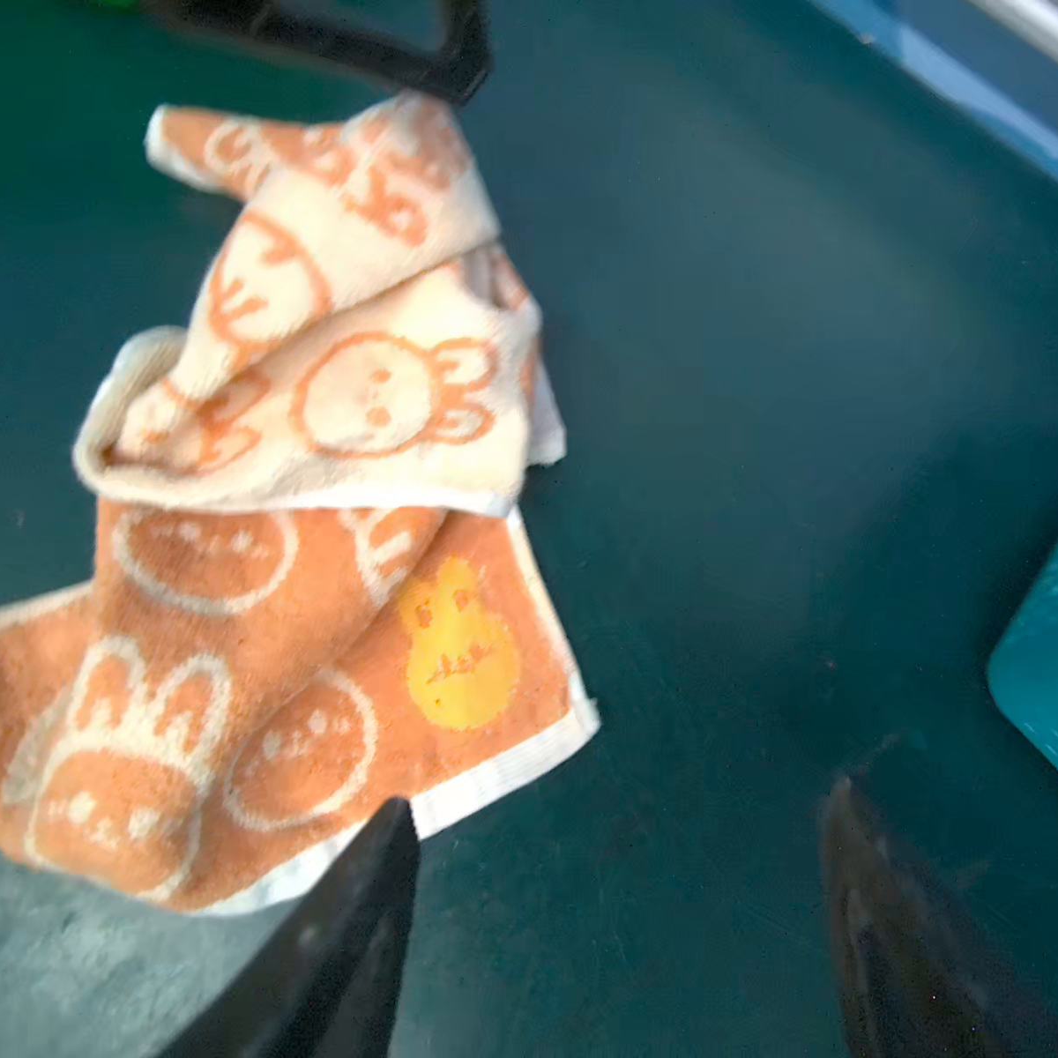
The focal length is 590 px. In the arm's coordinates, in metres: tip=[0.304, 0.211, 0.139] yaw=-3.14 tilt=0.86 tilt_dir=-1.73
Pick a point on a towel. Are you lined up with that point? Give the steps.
Towel: pixel (294, 549)
Going straight down, the gripper lands at: (521, 788)
Offset right in the picture ≈ -0.079 m
Offset up in the picture ≈ 0.069 m
Picture right, in the arm's axes = (cos(yaw), sin(yaw)) = (cos(-3.14), sin(-3.14)) = (-1.000, -0.002)
Picture up, in the arm's axes = (-sin(yaw), cos(yaw)) = (0.002, -1.000)
Move = offset right × picture right + offset up × picture up = -0.079 × (-1.000, -0.002) + 0.069 × (0.002, -1.000) = (0.079, -0.069) m
New position = tip + move = (0.304, 0.211) + (0.079, -0.069) = (0.383, 0.142) m
Length of the move = √(0.079² + (-0.069)²) = 0.105 m
Lined up (within 0.02 m)? 0.105 ≥ 0.02, so no
